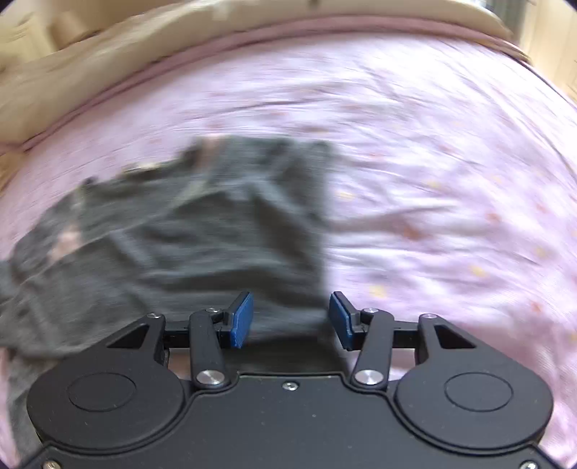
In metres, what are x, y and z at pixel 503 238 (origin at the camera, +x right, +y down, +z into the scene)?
(0.171, 0.001, 0.169)

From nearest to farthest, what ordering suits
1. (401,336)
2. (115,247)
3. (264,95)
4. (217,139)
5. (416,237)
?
(401,336) < (416,237) < (115,247) < (217,139) < (264,95)

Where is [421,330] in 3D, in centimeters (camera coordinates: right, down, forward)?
(4.4, 3.2, 8.0)

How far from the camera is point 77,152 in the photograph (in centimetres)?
34.4

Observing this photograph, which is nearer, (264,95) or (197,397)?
(197,397)

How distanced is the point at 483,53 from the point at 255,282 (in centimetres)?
65.2

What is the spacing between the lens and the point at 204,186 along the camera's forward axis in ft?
0.737

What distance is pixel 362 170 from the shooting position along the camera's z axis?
0.223 meters

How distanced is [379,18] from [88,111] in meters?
0.685

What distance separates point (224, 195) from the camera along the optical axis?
214mm

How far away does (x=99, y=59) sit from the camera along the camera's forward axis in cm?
40.1

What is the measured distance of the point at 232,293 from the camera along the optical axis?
0.564 ft

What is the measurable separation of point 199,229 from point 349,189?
12.3 centimetres

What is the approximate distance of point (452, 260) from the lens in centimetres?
16.9

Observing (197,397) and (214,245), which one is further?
(214,245)

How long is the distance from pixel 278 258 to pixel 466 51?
0.579m

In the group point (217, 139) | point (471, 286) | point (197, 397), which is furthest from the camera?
point (217, 139)

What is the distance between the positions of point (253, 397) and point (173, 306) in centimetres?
14.1

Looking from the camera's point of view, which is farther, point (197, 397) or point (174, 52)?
point (174, 52)

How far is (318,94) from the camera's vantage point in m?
0.293

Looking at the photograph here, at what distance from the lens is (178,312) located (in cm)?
16.8

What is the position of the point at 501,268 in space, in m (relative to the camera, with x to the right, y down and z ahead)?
(0.158, 0.024, 0.157)

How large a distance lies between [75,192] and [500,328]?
1.508 feet
